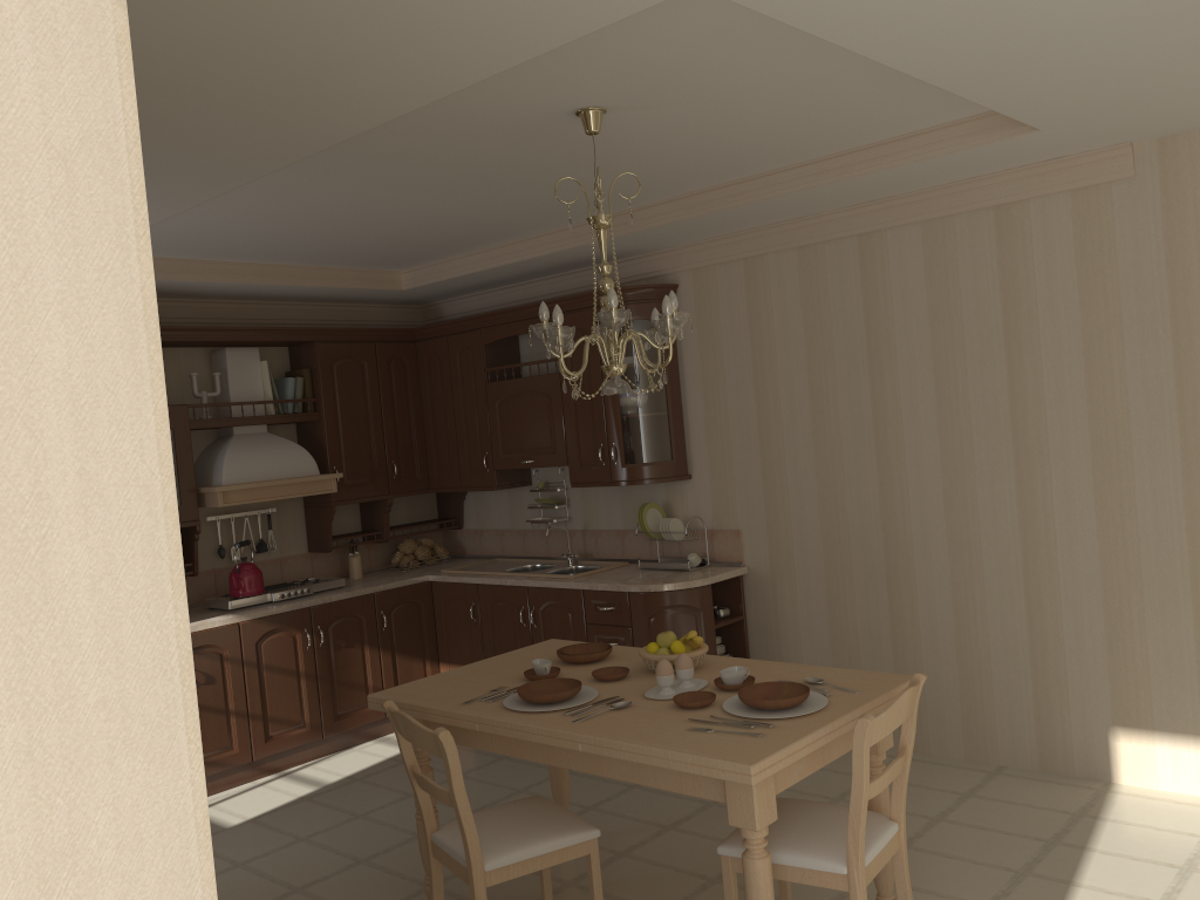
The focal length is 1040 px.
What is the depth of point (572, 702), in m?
3.246
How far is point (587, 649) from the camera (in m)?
3.744
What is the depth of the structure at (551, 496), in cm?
612.3
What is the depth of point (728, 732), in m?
2.761
